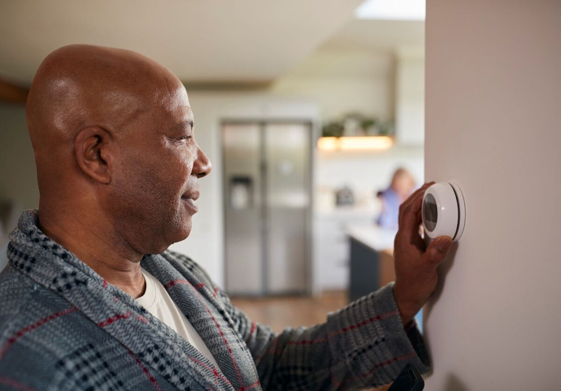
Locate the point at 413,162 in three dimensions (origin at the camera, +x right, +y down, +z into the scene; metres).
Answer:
(1.61, -0.40, 5.37)

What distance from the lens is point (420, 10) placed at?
371cm

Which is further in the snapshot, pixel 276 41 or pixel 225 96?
pixel 225 96

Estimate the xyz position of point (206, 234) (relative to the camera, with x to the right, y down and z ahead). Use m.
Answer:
(-0.68, 0.36, 4.11)

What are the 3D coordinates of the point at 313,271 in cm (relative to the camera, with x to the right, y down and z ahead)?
(33, 75, 438)

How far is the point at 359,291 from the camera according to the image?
2961 mm

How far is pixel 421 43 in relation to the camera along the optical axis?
4.75 m

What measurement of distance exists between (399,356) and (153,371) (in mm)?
512

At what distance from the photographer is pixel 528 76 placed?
0.56 meters

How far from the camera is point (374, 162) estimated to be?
5352mm

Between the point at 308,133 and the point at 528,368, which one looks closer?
the point at 528,368

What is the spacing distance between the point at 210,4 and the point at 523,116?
124 centimetres

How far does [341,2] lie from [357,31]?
3027 mm

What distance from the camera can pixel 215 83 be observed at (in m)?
4.35

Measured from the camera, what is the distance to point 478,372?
0.73 metres

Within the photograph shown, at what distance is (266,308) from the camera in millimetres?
4070

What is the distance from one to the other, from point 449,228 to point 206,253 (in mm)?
3483

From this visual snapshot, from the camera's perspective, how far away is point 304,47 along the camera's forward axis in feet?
8.87

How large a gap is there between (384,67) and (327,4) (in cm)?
386

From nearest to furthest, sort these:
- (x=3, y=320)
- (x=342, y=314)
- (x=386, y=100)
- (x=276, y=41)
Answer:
(x=3, y=320) → (x=342, y=314) → (x=276, y=41) → (x=386, y=100)

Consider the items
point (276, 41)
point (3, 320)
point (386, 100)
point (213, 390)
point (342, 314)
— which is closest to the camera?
point (3, 320)

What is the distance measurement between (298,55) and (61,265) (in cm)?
256

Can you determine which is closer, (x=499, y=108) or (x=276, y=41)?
(x=499, y=108)
